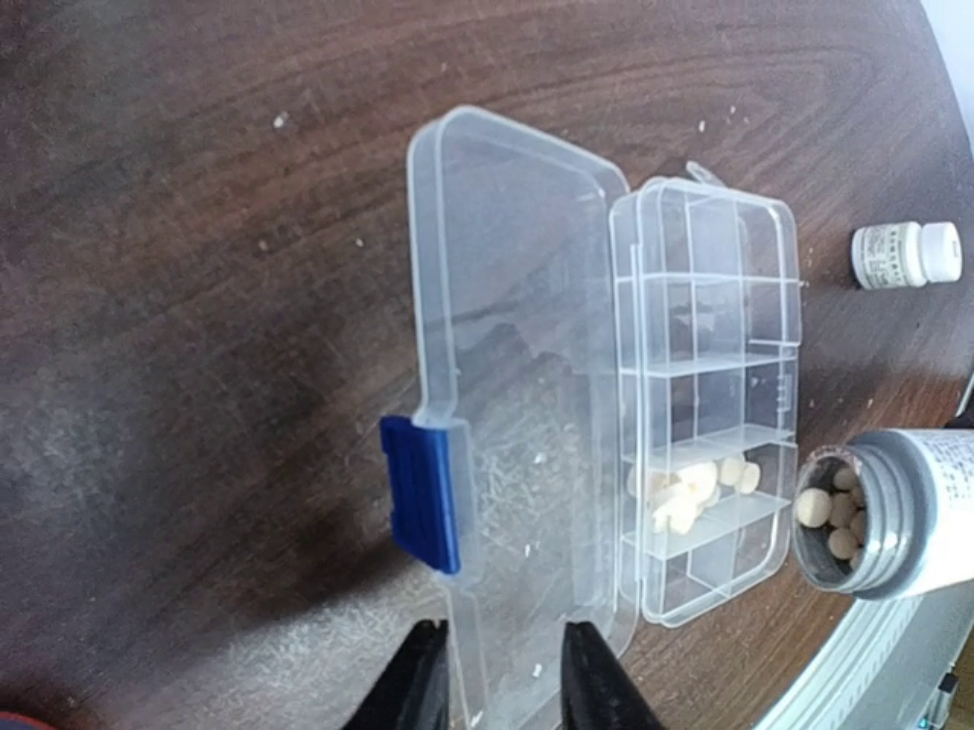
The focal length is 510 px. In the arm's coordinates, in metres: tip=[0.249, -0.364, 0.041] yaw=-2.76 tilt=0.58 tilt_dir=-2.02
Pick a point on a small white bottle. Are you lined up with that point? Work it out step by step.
Small white bottle: at (894, 254)
Where the gripper would land: (462, 599)
Offset right in the picture ≈ 0.191 m
Offset up in the picture ≈ 0.105 m
Picture right, in the arm's axes = (cos(yaw), sin(yaw)) = (cos(-2.76), sin(-2.76)) = (-0.928, -0.372)
Picture up, in the arm's axes = (-sin(yaw), cos(yaw)) = (0.372, -0.928)
Move = offset right · picture right + offset up · picture up = 0.191 · (-0.928, -0.372) + 0.105 · (0.372, -0.928) = (-0.138, -0.168) m
New position = tip + move = (0.249, -0.364) + (-0.138, -0.168) = (0.111, -0.532) m
Distance to move = √((-0.138)² + (-0.168)²) = 0.217 m
Lined up (within 0.02 m)? 0.217 ≥ 0.02, so no
